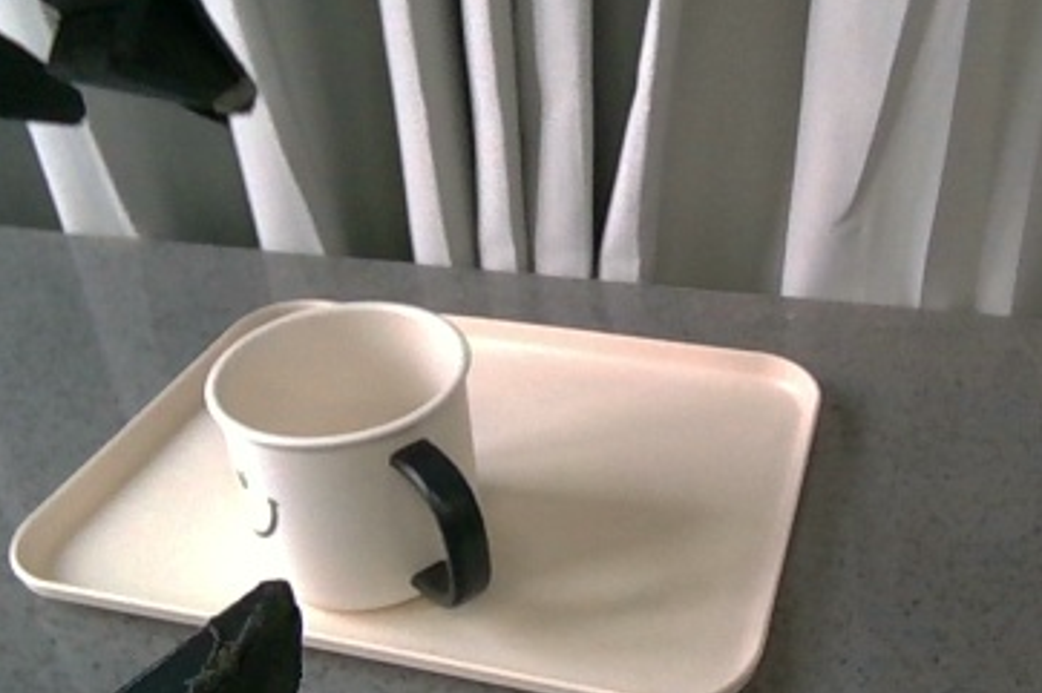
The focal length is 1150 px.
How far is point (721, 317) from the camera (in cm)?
62.2
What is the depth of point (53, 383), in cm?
57.2
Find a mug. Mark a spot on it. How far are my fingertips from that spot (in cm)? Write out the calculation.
Where the fingertips would meet: at (773, 621), depth ≈ 10.0 cm
Mug: at (341, 406), depth ≈ 45.8 cm
Forward = object depth - fingertip depth = 45.8 - 10.0 = 35.8 cm
Right of the fingertips ≈ -14.5 cm
Down from the fingertips ≈ -0.5 cm
Straight-line distance = √(forward² + right² + down²) = √(35.8² + (-14.5)² + (-0.5)²) = 38.6 cm
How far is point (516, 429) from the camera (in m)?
0.54
